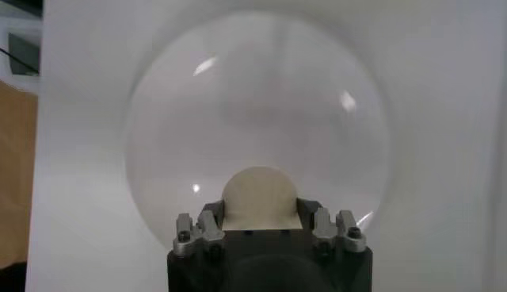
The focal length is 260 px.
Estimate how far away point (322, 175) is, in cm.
33.5
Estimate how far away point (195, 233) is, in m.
0.155
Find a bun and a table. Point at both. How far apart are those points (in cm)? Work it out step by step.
Bun: pixel (259, 196), depth ≈ 23.0 cm
Table: pixel (79, 159), depth ≈ 32.2 cm
Difference in the image plane ≈ 22.4 cm
Depth difference = 32.2 - 23.0 = 9.2 cm
Total distance = √(difference in the image plane² + depth difference²) = √(22.4² + 9.2²) = 24.2 cm
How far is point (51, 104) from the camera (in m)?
0.319
